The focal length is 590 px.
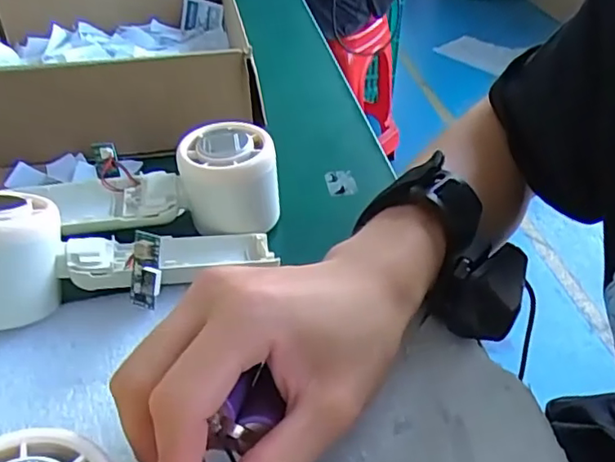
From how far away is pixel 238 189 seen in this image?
1.102 ft

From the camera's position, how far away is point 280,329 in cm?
19.4

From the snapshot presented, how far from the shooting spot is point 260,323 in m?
0.191

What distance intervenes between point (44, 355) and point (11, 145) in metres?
0.188

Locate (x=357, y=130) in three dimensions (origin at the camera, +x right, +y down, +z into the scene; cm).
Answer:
(4.0, -8.0, 47.3)

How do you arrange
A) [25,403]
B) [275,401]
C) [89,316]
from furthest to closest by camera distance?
[89,316] → [25,403] → [275,401]

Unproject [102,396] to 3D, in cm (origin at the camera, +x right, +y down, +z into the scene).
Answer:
(-9.2, 7.5, 27.1)

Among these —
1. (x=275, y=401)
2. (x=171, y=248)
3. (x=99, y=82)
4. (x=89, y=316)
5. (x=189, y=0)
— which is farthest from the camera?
(x=189, y=0)

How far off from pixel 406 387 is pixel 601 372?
1.049 meters

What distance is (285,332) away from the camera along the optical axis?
195 millimetres

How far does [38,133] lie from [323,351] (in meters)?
0.299

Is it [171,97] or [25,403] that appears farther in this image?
[171,97]

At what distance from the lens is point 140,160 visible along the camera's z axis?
42.8cm

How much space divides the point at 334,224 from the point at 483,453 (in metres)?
0.205

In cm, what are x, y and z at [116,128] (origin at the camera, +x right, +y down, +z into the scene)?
(-13.0, -7.0, 42.0)

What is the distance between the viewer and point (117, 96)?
0.406 metres

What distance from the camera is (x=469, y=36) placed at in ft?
8.700

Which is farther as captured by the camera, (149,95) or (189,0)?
(189,0)

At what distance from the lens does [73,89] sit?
394 mm

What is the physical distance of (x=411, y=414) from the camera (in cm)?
26.2

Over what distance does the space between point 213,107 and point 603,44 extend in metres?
0.262

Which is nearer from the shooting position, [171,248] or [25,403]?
[25,403]

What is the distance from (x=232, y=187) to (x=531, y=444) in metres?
0.200
